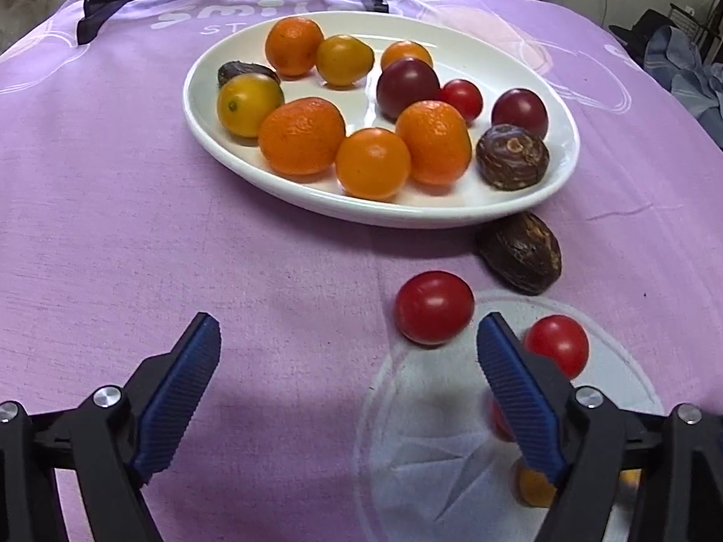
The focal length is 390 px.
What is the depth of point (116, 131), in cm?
21.9
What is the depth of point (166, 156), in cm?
21.0
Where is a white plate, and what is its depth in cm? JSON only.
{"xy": [459, 55], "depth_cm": 30.6}
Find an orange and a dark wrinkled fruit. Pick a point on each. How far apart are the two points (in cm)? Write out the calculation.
Orange: pixel (435, 132), depth ~ 17.8 cm
Dark wrinkled fruit: pixel (519, 248), depth ~ 16.4 cm
Offset in the image plane ~ 6.6 cm
Depth offset = 17.8 - 16.4 = 1.4 cm
Total distance = sqrt(offset in the image plane**2 + depth offset**2) = sqrt(6.6**2 + 1.4**2) = 6.7 cm
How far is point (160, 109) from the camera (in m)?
0.239
